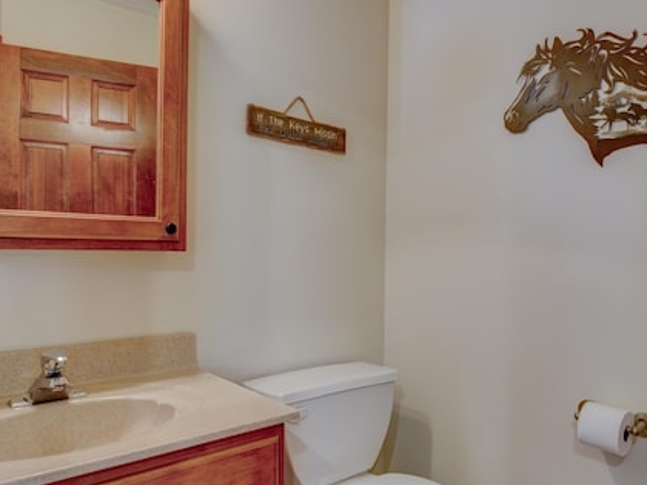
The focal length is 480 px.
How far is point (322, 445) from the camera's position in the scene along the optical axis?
1.51 m

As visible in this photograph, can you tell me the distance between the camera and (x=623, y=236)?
132 cm

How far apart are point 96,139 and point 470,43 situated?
1.27m

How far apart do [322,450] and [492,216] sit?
3.15 ft

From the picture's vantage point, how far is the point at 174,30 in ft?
4.54

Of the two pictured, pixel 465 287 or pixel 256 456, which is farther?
pixel 465 287

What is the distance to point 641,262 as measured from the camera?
1279 mm

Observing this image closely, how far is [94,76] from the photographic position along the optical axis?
135 centimetres

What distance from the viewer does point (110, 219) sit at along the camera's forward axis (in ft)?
4.25

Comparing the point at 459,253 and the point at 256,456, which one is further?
the point at 459,253

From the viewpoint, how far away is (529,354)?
5.00 feet

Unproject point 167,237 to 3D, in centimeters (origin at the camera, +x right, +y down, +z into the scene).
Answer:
(-41, -1, 136)

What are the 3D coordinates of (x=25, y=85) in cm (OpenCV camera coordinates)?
(-70, -37, 125)

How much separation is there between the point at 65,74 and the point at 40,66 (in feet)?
0.17

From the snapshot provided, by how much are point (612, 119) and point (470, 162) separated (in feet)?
1.61

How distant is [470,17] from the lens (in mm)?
1731

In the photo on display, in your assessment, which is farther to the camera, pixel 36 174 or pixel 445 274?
pixel 445 274

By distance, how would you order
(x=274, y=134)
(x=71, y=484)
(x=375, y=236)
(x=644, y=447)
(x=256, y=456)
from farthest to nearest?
(x=375, y=236), (x=274, y=134), (x=644, y=447), (x=256, y=456), (x=71, y=484)

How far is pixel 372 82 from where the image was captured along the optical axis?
1964 millimetres

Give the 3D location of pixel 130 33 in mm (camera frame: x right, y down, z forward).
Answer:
(-507, -557, 1372)

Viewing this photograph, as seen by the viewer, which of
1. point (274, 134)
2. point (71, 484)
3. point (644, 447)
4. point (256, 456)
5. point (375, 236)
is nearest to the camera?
point (71, 484)

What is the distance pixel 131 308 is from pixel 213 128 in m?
0.58

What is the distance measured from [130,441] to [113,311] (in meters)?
0.51
